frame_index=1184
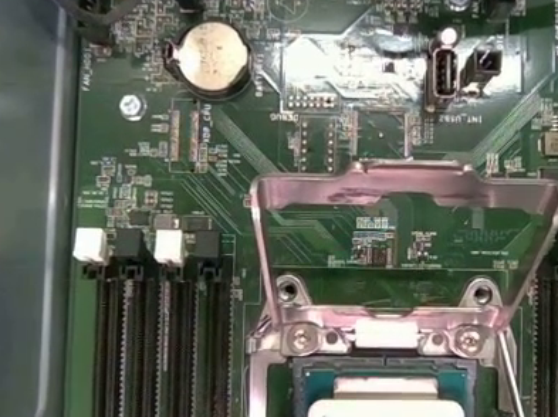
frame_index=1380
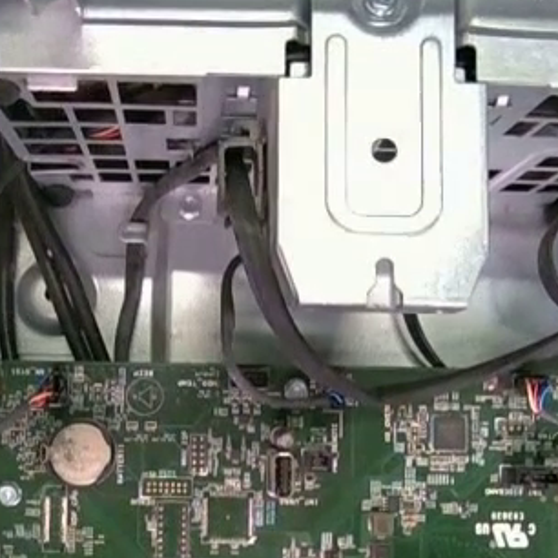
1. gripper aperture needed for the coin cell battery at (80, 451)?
The breadth of the coin cell battery at (80, 451) is about 0.8in.
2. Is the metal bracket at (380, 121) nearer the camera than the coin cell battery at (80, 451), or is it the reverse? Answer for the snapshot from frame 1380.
Looking at the metal bracket at (380, 121) and the coin cell battery at (80, 451), what sits nearer the lens is the metal bracket.
